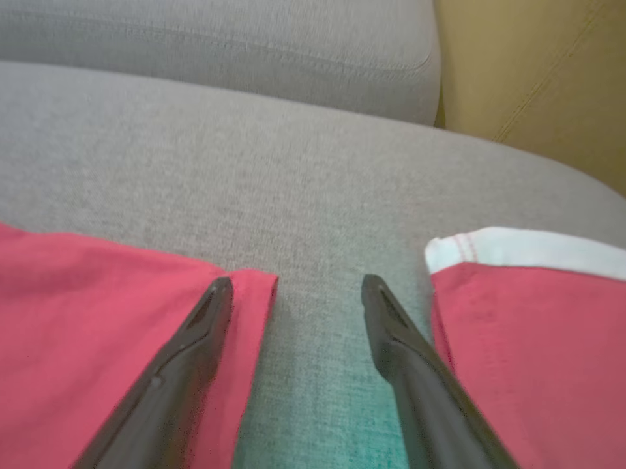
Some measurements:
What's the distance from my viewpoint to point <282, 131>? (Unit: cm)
The depth is 18.7 cm.
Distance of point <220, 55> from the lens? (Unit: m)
The depth is 0.306 m.
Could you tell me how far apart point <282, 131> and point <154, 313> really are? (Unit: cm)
Approximately 12.5 cm.
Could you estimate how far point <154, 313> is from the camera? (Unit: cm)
It's about 10.3 cm away.
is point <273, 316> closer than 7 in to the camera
Yes
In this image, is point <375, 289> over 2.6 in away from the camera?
Yes
